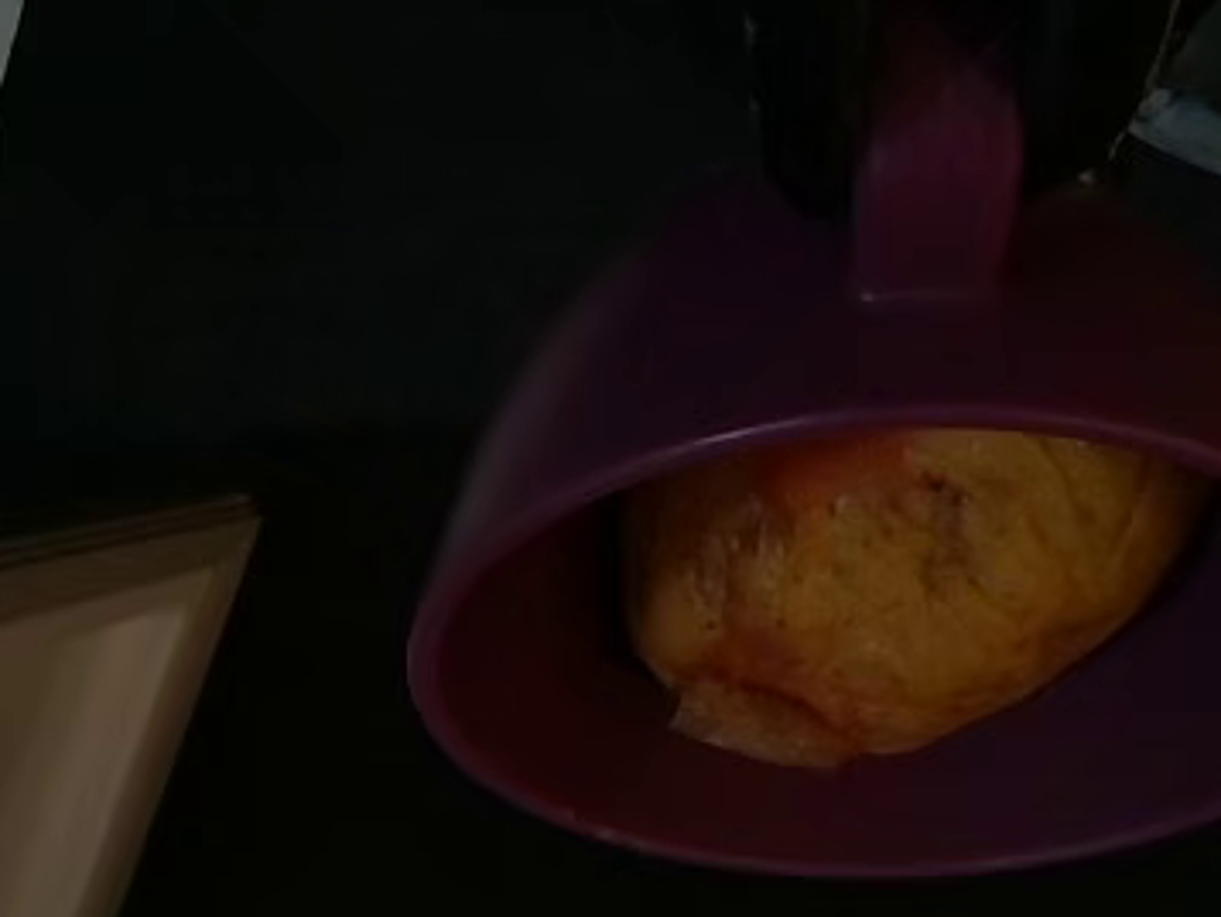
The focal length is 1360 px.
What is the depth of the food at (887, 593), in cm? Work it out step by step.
Actual size ≈ 5.9 cm
Edge pixels: (635, 631), (1182, 549)
Size in pixels = √((1182 - 635)² + (631 - 549)²) = 553 px
Depth = focal length × actual size / size in pixels = 1360 × 5.9 / 553 = 14.5 cm
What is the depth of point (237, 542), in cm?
65.2
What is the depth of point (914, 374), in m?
0.088
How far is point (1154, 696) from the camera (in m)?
0.158
